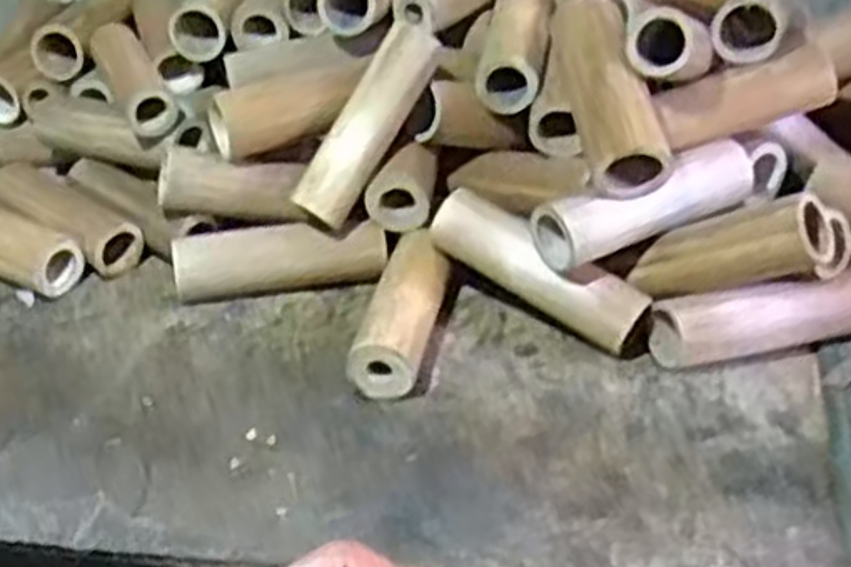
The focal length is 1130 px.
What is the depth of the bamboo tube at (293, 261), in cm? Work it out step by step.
Opposite edges: (172, 270), (386, 245)
Real size: about 18.5 cm
Size in pixels = sqrt((386 - 172)^2 + (270 - 245)^2) = 215 px
Depth = focal length * real size / size in pixels = 1130 * 18.5 / 215 = 97.2 cm
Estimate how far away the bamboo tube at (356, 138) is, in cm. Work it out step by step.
Opposite edges: (426, 28), (312, 217)
Real size: about 18.7 cm
Size in pixels = sqrt((426 - 312)^2 + (217 - 28)^2) = 221 px
Depth = focal length * real size / size in pixels = 1130 * 18.7 / 221 = 95.6 cm
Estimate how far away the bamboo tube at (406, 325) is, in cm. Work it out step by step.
Opposite edges: (427, 229), (372, 399)
Real size: about 14.3 cm
Size in pixels = sqrt((427 - 372)^2 + (399 - 229)^2) = 179 px
Depth = focal length * real size / size in pixels = 1130 * 14.3 / 179 = 90.3 cm
